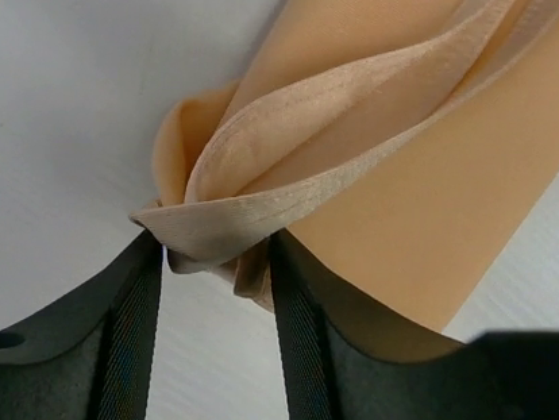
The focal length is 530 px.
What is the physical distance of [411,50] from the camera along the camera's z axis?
0.151 metres

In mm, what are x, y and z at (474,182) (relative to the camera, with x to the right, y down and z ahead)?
(60, -9, 170)

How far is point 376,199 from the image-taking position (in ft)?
0.547

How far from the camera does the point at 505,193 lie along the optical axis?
17.4cm

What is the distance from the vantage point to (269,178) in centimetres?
15.1

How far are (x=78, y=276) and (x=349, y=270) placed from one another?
3.61 inches

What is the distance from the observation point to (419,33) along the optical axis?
6.12 inches

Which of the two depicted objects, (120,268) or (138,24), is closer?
(120,268)

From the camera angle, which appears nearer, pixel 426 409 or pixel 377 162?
pixel 426 409

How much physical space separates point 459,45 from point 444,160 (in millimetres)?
34

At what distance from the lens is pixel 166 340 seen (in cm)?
19.0

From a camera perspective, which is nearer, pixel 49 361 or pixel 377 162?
pixel 49 361

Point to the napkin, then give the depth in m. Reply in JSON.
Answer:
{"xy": [430, 95], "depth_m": 0.155}

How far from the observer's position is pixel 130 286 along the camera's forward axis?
0.327 feet

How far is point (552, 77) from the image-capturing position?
16.1 cm

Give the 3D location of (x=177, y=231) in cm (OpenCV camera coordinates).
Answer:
(-2.5, 0.5, 12.8)

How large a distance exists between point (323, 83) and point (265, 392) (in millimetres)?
117

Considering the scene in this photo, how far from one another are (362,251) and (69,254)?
9.8 cm
